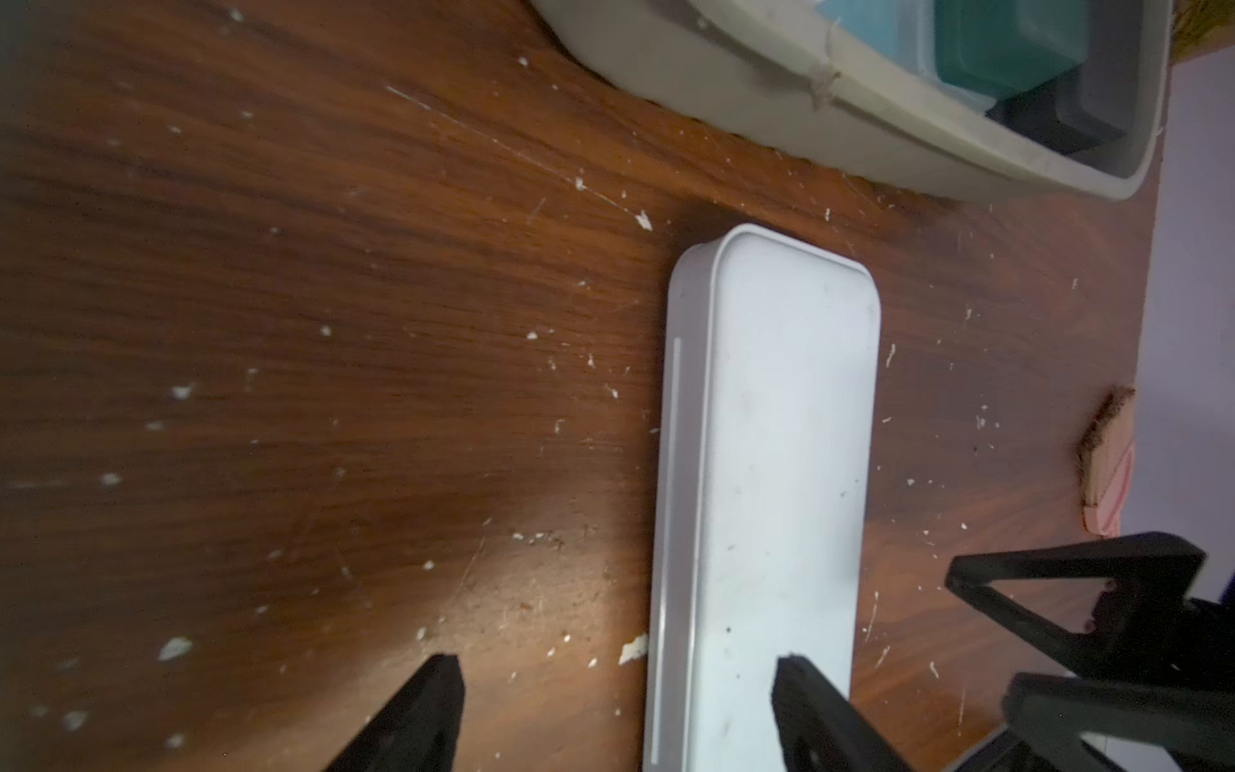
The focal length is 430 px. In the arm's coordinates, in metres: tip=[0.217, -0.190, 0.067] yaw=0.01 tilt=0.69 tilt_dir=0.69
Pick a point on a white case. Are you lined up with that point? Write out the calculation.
White case: at (774, 307)
Spot straight below the gripper: (536, 574)
Gap right in the image ~ 0.068 m
Gap up in the image ~ 0.077 m
Image right, in the arm's axes = (cos(yaw), sin(yaw)) = (cos(0.01), sin(0.01)) = (1.000, 0.010)
Image up, in the arm's axes = (-sin(yaw), cos(yaw)) = (-0.010, 1.000)
Move = gap right * image right + gap up * image up = 0.068 * (1.000, 0.010) + 0.077 * (-0.010, 1.000) = (0.067, 0.078) m
Target = tip + move = (0.217, -0.190) + (0.067, 0.078) = (0.284, -0.112) m
Distance to move = sqrt(0.067**2 + 0.078**2) = 0.103 m
Lined up (within 0.02 m)? 0.103 >= 0.02, so no
